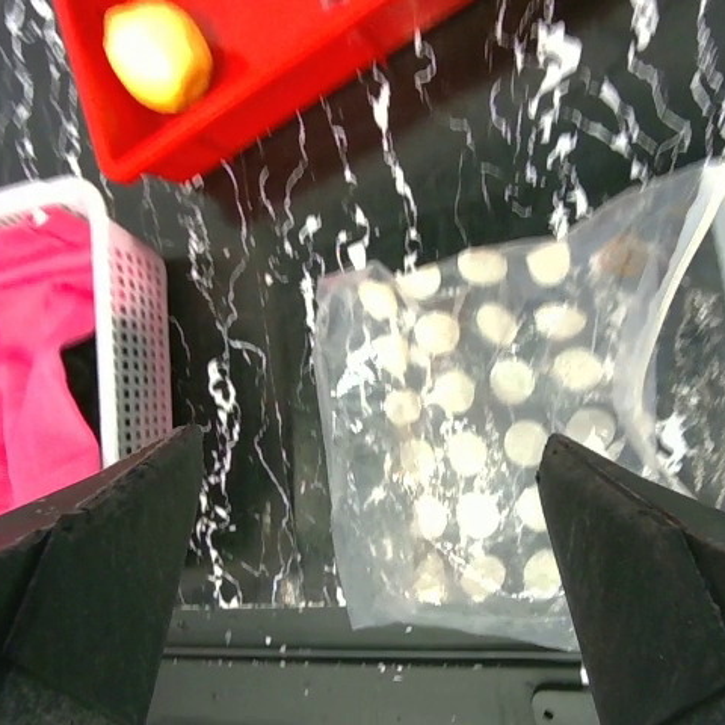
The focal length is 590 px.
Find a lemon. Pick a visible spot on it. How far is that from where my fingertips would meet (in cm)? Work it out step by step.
Where the fingertips would meet: at (364, 446), depth ≈ 14.9 cm
Lemon: at (159, 53), depth ≈ 44.5 cm
Ahead = object depth - fingertip depth = 44.5 - 14.9 = 29.6 cm
Right of the fingertips ≈ -15.9 cm
Down from the fingertips ≈ -25.9 cm
Distance = √(ahead² + right² + down²) = √(29.6² + (-15.9)² + (-25.9)²) = 42.4 cm
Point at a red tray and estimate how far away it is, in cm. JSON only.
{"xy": [286, 53], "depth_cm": 37.9}
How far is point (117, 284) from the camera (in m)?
0.425
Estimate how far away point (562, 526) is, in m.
0.130
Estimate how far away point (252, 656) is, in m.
0.478
